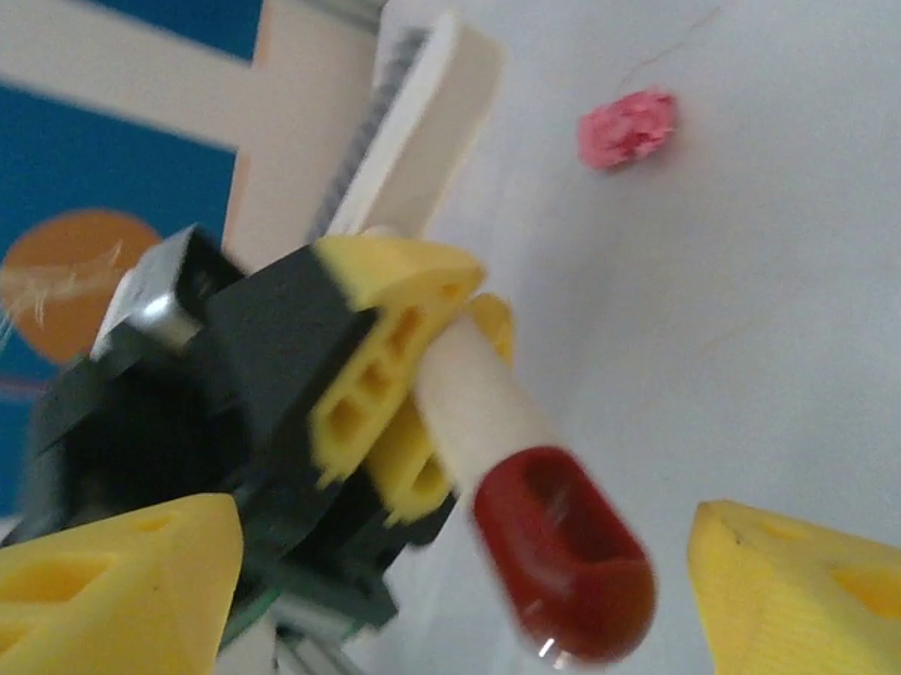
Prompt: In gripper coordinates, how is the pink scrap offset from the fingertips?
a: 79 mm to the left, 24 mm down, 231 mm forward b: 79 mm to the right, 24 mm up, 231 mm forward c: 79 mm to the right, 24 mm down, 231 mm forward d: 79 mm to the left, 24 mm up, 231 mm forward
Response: b

